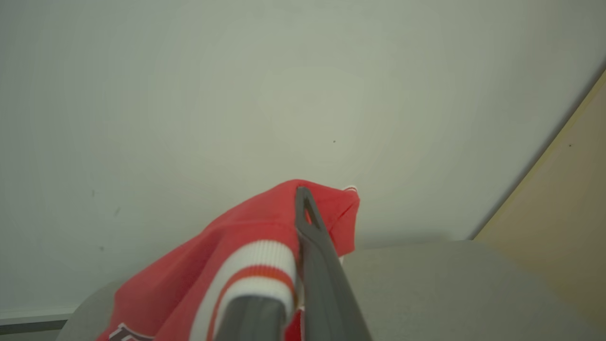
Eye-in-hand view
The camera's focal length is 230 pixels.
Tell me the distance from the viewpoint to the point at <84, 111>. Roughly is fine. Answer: 31cm
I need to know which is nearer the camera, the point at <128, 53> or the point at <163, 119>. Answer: the point at <128, 53>
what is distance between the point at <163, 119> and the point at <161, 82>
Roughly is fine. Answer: 5cm
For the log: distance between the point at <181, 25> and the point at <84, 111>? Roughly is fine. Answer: 19cm
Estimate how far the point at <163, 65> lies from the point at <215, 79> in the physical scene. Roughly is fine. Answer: 7cm
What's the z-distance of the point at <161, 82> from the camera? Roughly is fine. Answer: 30cm
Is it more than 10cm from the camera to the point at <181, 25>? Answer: yes
